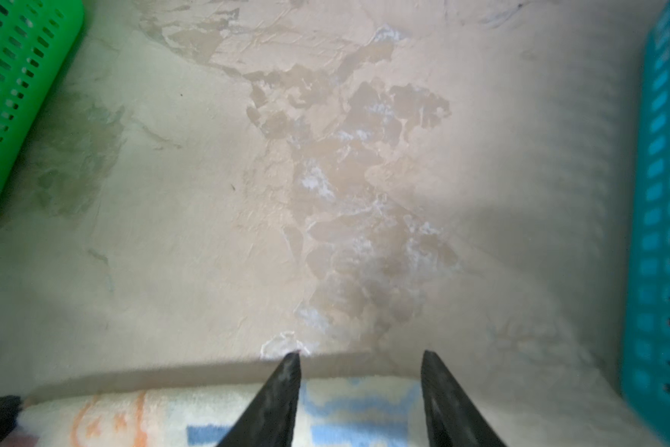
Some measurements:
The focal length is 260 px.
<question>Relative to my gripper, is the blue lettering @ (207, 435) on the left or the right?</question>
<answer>left</answer>
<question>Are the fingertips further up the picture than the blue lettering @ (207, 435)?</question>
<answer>yes</answer>
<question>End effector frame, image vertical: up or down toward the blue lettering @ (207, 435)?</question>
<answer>down</answer>
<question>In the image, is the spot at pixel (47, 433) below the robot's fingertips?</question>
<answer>yes</answer>
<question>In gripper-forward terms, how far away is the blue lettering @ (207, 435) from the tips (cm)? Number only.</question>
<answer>0.9</answer>
